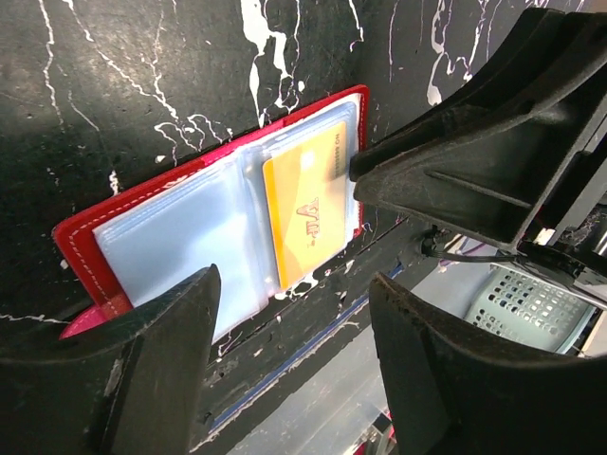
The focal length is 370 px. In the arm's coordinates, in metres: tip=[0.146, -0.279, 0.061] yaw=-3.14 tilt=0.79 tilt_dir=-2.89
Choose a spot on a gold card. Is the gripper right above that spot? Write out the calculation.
Gold card: at (304, 179)
Going straight down, the gripper lands at: (233, 232)
Error right in the image: about 0.042 m
Error up in the image: about 0.012 m
Image right, in the arm's axes = (cos(yaw), sin(yaw)) = (cos(-3.14), sin(-3.14)) = (-1.000, -0.002)
Image up, in the arm's axes = (-sin(yaw), cos(yaw)) = (0.002, -1.000)
Move = error right * image right + error up * image up = 0.042 * (-1.000, -0.002) + 0.012 * (0.002, -1.000) = (-0.042, -0.012) m
Target = tip + move = (0.146, -0.279) + (-0.042, -0.012) = (0.104, -0.291) m
Length of the move = sqrt((-0.042)^2 + (-0.012)^2) = 0.044 m
Lined up (within 0.02 m)? 0.044 >= 0.02, so no
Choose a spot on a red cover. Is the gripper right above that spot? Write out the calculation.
Red cover: at (74, 237)
Going straight down, the gripper lands at: (233, 232)
Error right in the image: about -0.059 m
Error up in the image: about 0.028 m
Image right, in the arm's axes = (cos(yaw), sin(yaw)) = (cos(-3.14), sin(-3.14)) = (-1.000, -0.002)
Image up, in the arm's axes = (-sin(yaw), cos(yaw)) = (0.002, -1.000)
Move = error right * image right + error up * image up = -0.059 * (-1.000, -0.002) + 0.028 * (0.002, -1.000) = (0.059, -0.028) m
Target = tip + move = (0.146, -0.279) + (0.059, -0.028) = (0.205, -0.307) m
Length of the move = sqrt(0.059^2 + (-0.028)^2) = 0.065 m
Lined up (within 0.02 m)? 0.065 >= 0.02, so no
